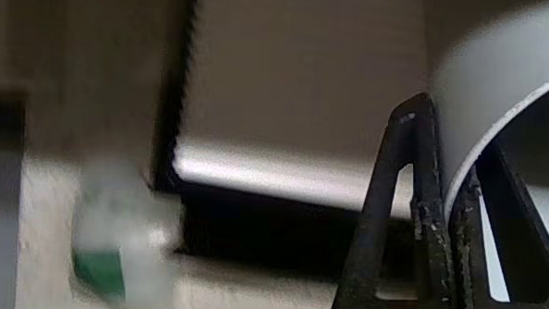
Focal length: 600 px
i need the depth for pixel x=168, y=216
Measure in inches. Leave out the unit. 11.1
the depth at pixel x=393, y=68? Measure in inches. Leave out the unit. 8.6
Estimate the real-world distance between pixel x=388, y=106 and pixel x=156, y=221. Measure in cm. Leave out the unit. 12.5
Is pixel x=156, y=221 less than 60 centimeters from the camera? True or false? true
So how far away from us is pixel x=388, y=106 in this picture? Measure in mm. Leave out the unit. 221
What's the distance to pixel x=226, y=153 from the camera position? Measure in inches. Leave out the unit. 9.4
